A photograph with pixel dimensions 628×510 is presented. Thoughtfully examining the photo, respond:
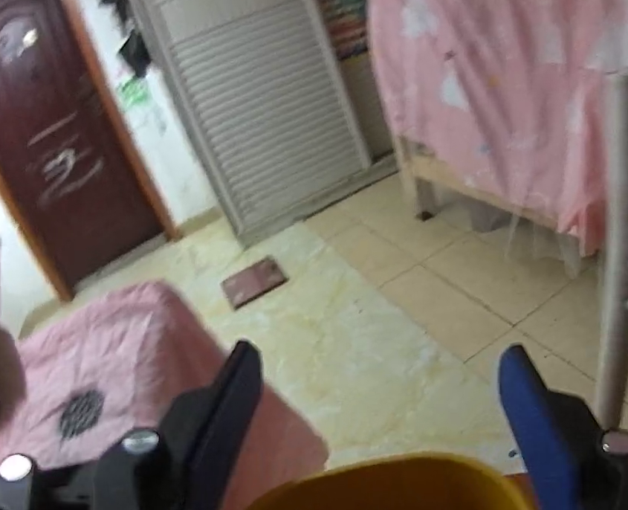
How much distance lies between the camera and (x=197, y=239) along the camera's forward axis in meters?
2.568

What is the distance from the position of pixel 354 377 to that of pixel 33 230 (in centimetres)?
219.8

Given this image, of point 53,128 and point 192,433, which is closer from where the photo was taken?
point 192,433

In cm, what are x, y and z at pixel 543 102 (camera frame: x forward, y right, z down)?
(100.9, 57.3, -38.8)

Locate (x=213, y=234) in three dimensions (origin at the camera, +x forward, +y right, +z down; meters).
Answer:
(2.543, -0.568, -0.113)

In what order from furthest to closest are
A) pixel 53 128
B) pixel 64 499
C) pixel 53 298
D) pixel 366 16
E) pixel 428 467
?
1. pixel 53 298
2. pixel 53 128
3. pixel 366 16
4. pixel 428 467
5. pixel 64 499

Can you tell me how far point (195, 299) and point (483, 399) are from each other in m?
1.373

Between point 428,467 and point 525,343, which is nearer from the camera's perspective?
point 428,467

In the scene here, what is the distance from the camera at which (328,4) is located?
1981 mm

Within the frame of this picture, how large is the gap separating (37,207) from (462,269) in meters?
2.377

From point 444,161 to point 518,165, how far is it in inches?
13.74

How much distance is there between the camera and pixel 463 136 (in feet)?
4.280

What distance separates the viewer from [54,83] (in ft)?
7.318

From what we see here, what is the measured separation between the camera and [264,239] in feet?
7.345

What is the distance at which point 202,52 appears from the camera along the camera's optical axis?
6.023 feet

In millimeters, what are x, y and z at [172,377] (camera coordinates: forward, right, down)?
(323, -108, 90)

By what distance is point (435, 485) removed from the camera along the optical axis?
0.306 metres

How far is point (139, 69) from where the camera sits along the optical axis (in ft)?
6.026

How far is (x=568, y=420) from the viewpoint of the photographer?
0.075m

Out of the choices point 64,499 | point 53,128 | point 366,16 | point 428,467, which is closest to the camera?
point 64,499

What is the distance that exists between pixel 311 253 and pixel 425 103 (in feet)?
2.697

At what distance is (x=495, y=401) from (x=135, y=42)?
6.320 ft
